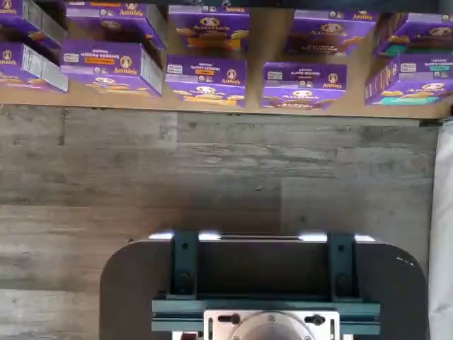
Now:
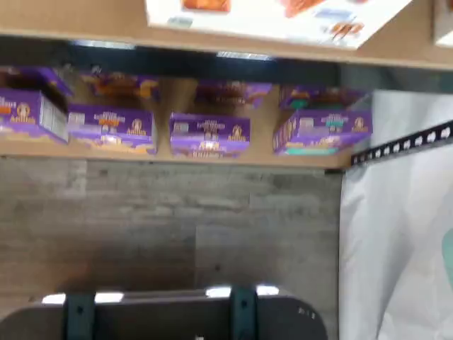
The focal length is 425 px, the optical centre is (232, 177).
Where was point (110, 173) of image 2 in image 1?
[198, 125]
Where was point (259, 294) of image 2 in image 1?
[357, 240]
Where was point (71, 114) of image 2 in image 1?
[169, 65]
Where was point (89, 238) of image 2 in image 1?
[181, 187]
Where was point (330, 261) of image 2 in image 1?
[421, 216]
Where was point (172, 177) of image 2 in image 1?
[258, 129]
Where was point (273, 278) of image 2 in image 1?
[362, 229]
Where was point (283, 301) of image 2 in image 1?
[382, 247]
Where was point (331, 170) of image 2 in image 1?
[427, 121]
